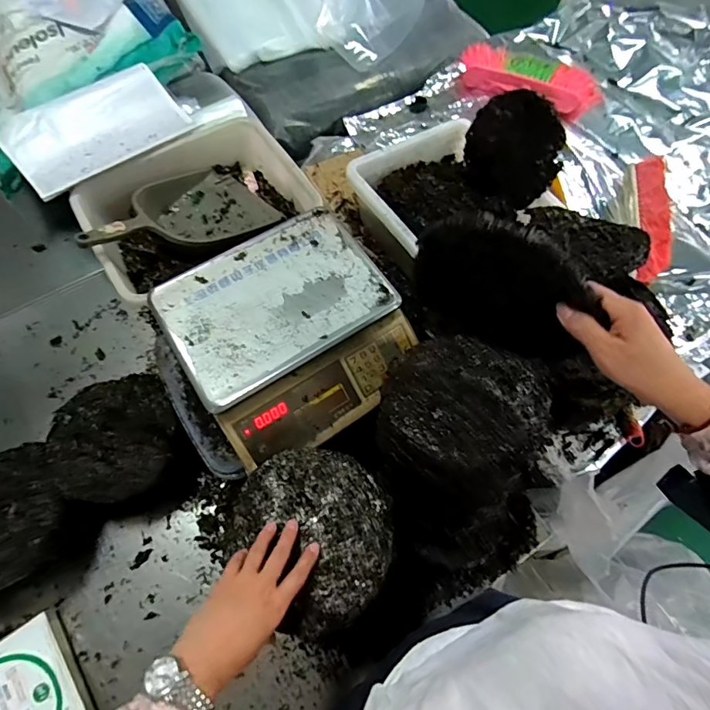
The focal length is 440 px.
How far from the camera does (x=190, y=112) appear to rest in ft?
3.211

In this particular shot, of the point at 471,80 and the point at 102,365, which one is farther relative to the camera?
the point at 471,80

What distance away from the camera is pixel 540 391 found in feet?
1.857

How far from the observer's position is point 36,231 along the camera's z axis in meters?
1.096

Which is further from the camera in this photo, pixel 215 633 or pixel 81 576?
pixel 81 576

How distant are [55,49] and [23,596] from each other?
120.2cm

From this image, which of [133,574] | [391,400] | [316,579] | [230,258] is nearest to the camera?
[316,579]

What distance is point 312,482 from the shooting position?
568 mm

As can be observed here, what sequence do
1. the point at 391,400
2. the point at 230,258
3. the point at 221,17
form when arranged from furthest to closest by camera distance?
the point at 221,17
the point at 230,258
the point at 391,400

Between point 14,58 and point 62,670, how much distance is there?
4.303 ft

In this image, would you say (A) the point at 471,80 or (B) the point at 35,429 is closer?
(B) the point at 35,429

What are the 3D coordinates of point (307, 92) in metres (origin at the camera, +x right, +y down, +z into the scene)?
(-0.123, -0.682, 1.152)

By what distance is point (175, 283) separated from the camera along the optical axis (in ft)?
2.249

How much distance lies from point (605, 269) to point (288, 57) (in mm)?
1041

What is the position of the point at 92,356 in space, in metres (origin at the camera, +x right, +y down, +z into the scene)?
(-0.566, 0.002, 0.953)

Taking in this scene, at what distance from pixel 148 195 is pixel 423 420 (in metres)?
0.701

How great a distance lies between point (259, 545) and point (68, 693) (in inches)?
18.38

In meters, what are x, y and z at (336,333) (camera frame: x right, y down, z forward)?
(-0.028, -0.032, 0.651)

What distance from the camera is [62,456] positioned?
0.732m

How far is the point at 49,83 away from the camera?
0.997m

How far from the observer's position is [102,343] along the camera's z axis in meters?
0.967

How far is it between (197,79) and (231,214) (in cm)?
43.6

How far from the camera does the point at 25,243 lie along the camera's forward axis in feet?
3.557
